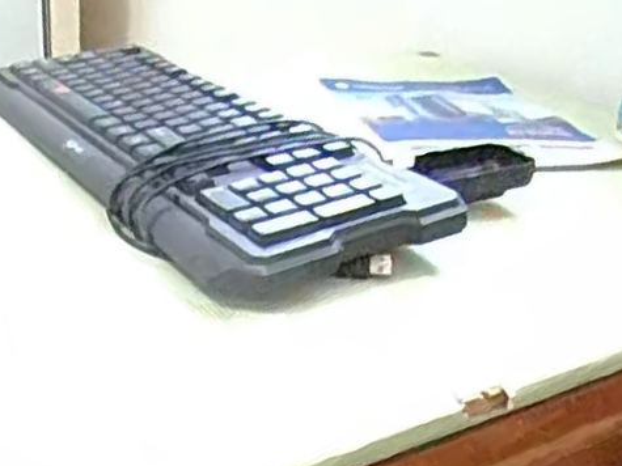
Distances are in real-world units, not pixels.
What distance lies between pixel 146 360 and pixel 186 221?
0.267 meters

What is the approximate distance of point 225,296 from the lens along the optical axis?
43.2 centimetres

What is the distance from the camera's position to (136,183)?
0.520 metres

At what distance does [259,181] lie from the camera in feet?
1.654

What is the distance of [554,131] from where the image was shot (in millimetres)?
798

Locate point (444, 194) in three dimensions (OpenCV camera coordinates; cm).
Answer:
(7.6, -2.2, 49.0)

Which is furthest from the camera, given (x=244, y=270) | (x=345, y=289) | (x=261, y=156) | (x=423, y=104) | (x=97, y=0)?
(x=97, y=0)

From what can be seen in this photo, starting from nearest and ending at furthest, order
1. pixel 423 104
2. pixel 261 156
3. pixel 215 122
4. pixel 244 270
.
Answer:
pixel 244 270 < pixel 261 156 < pixel 215 122 < pixel 423 104

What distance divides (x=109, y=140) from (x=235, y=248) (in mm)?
192

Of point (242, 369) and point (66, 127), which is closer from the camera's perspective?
point (66, 127)

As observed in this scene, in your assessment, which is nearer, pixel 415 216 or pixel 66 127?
pixel 415 216

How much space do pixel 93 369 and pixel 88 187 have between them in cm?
18.7

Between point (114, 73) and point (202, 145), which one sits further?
point (114, 73)

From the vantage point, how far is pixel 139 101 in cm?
64.5

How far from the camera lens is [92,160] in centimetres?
57.8

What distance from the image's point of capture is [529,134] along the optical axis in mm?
779

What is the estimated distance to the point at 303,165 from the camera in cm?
52.2

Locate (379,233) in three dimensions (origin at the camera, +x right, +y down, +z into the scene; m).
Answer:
(0.037, 0.000, 0.470)

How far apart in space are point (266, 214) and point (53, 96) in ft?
0.935

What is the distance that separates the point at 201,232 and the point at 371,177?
11.1 cm

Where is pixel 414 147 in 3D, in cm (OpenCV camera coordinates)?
(8.3, -6.9, 69.4)

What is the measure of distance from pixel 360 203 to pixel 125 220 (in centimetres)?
13.7

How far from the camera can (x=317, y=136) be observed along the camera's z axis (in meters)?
0.570
